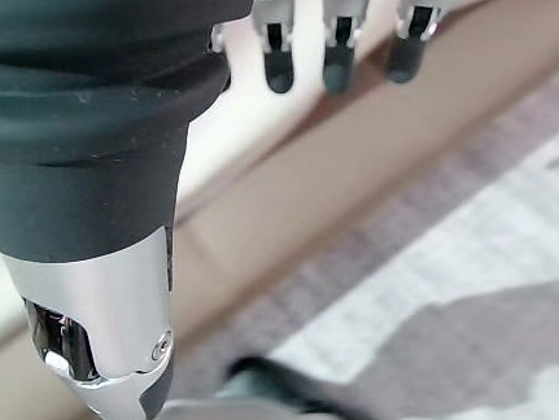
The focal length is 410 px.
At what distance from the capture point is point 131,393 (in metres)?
0.078

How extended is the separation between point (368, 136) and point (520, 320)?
13.85 inches

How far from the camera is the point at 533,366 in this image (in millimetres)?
507

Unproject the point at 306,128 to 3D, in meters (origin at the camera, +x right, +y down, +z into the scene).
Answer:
(0.023, -0.069, 0.342)

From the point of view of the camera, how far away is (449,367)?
51.4 centimetres

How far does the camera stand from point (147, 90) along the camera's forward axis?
0.052 meters

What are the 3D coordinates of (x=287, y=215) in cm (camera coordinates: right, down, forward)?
(0.7, 0.5, 33.9)

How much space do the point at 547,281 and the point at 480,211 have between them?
0.391ft

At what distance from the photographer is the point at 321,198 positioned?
1.132 ft

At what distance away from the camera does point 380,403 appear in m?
0.505

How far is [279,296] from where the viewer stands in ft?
1.829

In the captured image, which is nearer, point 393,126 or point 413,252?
point 393,126

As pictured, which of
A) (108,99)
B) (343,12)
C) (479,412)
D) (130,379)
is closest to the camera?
(108,99)

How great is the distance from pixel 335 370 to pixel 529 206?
0.353 metres

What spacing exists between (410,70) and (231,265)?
20.9cm

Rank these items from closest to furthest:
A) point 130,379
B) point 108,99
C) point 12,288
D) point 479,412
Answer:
1. point 108,99
2. point 130,379
3. point 12,288
4. point 479,412

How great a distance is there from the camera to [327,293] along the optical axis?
557mm

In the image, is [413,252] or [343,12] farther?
[413,252]

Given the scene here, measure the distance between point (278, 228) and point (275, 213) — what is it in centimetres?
1.3

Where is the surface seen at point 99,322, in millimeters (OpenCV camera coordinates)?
(-28, 17, 65)

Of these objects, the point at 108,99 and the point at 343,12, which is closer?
the point at 108,99

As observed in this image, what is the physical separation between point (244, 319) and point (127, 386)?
48.5 centimetres

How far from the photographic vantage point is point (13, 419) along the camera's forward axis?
30.7 cm
